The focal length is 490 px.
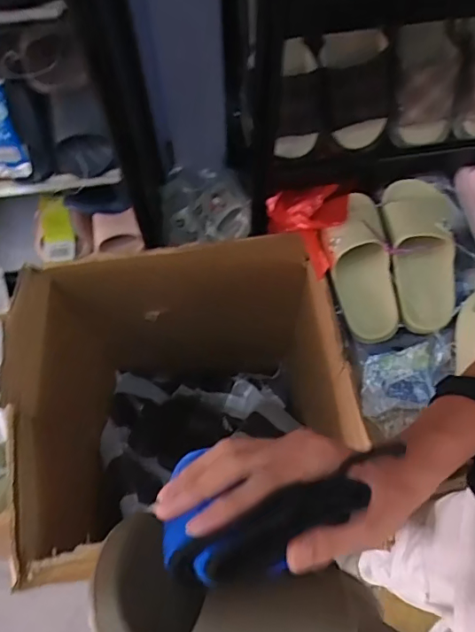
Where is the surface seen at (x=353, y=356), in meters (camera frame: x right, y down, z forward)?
(0.183, 0.064, 0.780)

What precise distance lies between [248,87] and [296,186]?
19.6 centimetres

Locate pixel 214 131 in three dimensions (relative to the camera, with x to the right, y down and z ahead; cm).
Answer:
(-4.6, -36.5, 97.6)

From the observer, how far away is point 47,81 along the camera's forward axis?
64.9 cm

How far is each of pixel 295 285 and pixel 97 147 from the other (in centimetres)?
46.5

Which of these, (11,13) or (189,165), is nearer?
(11,13)

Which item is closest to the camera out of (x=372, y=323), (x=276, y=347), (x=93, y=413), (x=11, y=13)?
(x=11, y=13)

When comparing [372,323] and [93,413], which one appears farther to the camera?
[93,413]

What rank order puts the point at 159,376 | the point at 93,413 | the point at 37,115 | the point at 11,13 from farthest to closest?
the point at 159,376 → the point at 93,413 → the point at 37,115 → the point at 11,13

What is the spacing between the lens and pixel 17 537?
0.641 m

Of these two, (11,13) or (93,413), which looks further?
(93,413)

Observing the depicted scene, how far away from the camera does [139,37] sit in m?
0.839

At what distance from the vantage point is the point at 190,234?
39.95 inches

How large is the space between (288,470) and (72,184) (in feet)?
2.049

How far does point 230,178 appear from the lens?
1.068m

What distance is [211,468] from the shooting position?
0.306 metres

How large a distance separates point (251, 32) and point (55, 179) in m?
0.357

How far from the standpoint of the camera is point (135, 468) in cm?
108.7

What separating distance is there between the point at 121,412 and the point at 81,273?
484 millimetres

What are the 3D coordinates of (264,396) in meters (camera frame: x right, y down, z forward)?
(0.072, 0.213, 1.312)

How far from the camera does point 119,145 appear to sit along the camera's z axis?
27.40 inches

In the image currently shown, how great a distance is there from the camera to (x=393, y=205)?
0.770 m

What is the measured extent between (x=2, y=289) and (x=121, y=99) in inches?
19.74
